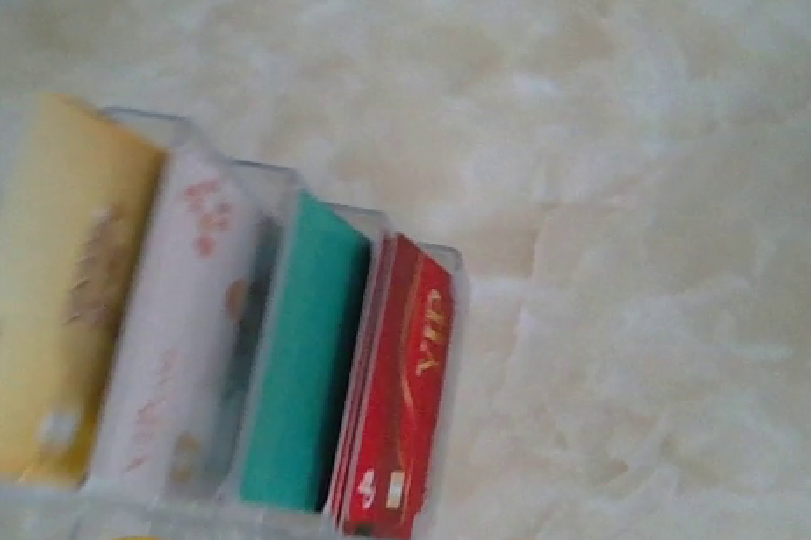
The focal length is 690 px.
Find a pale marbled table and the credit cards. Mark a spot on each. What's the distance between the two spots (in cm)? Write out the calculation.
Pale marbled table: at (687, 162), depth: about 25.6 cm
Credit cards: at (299, 362), depth: about 19.2 cm
Gap in the image plane: about 15.9 cm
Depth gap = 25.6 - 19.2 = 6.4 cm
Total distance = sqrt(gap in the image plane^2 + depth gap^2) = sqrt(15.9^2 + 6.4^2) = 17.1 cm
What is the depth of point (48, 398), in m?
0.16
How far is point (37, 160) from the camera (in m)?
0.16
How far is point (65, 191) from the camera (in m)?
0.16
